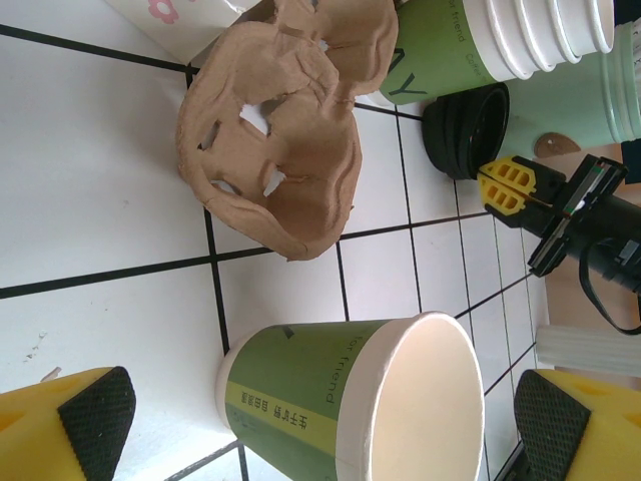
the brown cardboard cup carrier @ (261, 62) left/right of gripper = left
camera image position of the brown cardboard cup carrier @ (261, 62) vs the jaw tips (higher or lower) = higher
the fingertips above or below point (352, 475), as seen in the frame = above
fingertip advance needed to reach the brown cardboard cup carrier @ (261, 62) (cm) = 15.4
